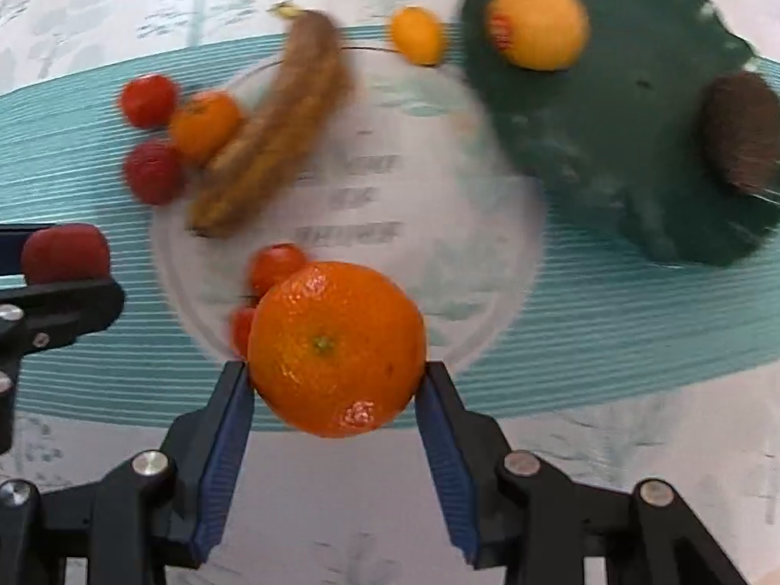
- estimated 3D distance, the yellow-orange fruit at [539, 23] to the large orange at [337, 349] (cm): 20
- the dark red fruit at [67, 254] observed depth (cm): 13
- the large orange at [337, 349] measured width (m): 0.04
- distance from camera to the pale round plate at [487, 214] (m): 0.23
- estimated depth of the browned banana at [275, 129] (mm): 215
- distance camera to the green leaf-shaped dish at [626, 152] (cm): 22
